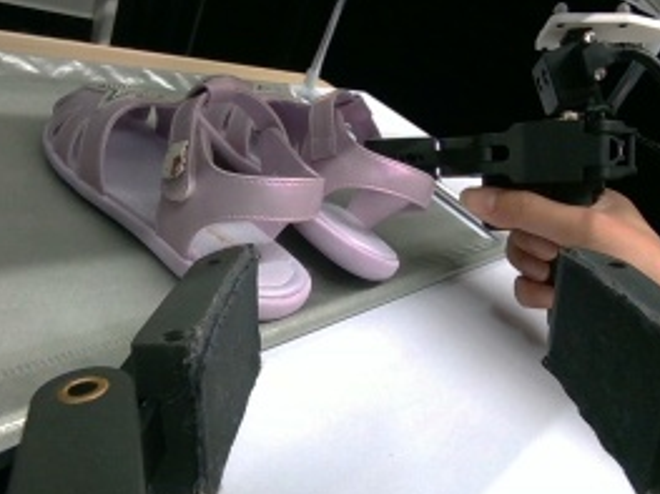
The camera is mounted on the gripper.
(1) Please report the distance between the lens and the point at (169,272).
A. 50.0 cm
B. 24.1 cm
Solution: B
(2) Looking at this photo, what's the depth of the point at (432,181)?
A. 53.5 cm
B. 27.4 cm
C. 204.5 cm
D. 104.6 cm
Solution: B
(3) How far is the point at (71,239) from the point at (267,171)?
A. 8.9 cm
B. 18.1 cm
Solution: A
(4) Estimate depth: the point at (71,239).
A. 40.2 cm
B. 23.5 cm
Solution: B
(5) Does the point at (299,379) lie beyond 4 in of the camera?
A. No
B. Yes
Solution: B
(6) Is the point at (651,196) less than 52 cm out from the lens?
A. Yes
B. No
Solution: B
